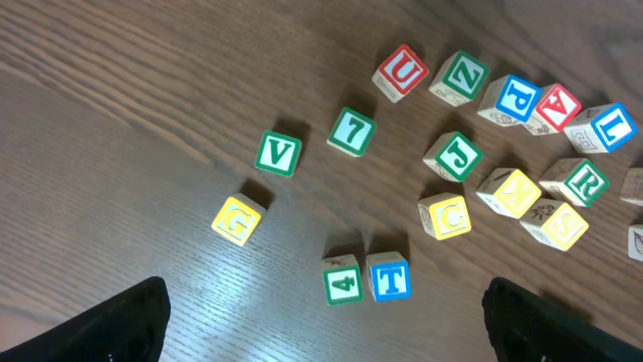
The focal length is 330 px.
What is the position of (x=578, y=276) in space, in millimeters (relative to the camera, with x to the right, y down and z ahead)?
(236, 88, 299)

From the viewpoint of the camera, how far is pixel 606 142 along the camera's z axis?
0.861 ft

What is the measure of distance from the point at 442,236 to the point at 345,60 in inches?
6.65

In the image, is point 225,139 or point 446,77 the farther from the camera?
point 225,139

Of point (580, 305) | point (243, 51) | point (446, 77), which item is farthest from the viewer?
point (580, 305)

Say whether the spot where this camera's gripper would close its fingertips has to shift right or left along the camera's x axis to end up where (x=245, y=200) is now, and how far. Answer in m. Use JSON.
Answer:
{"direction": "left", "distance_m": 0.063}

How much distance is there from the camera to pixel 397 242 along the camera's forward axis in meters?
0.293

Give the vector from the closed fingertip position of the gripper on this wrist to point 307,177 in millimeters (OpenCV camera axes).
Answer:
(-13, -37, 192)

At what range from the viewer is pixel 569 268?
11.74 inches

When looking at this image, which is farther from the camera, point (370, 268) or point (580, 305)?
point (580, 305)

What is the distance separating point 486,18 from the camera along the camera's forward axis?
0.929 ft

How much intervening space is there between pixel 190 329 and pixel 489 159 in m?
0.309

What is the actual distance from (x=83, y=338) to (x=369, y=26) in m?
0.286

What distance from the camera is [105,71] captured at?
276 mm

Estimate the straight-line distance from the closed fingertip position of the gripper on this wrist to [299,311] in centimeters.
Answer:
21.6

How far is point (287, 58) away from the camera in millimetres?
280

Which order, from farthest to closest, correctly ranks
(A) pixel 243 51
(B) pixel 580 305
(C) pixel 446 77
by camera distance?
(B) pixel 580 305, (A) pixel 243 51, (C) pixel 446 77

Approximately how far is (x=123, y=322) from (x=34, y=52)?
31.3 centimetres

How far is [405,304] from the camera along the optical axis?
0.296m

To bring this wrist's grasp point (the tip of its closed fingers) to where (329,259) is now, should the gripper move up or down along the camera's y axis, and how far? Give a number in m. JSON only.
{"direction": "down", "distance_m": 0.035}

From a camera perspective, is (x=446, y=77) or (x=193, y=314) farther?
(x=193, y=314)

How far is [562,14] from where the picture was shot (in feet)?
0.933

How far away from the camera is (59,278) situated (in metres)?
0.285

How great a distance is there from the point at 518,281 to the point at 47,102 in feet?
1.464

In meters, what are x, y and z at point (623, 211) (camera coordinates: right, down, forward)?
(0.275, 0.028, 0.297)

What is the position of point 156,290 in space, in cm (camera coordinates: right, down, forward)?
(-4.7, 3.0, 9.0)

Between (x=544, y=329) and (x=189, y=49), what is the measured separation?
301 mm
